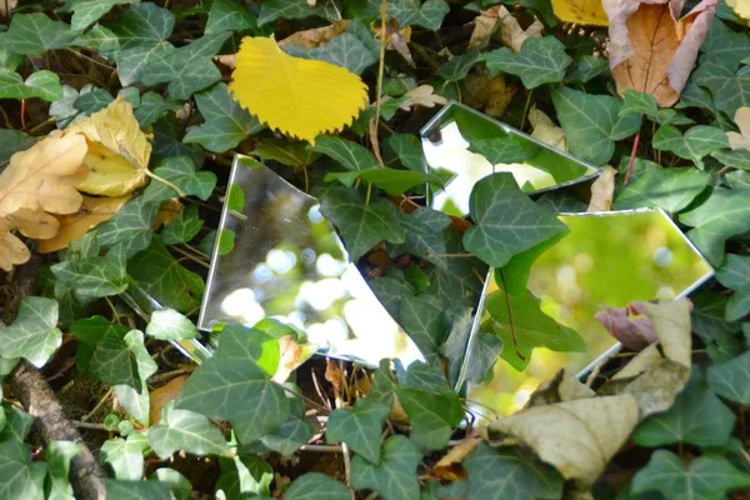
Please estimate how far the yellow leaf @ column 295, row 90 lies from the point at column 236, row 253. Around 9.0 centimeters
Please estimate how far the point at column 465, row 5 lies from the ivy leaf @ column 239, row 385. Around 30.5 centimeters
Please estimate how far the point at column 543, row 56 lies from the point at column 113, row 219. Around 26.1 centimeters
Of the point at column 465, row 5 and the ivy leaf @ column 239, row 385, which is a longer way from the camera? The point at column 465, row 5
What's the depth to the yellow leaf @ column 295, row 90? Around 61.6 centimeters
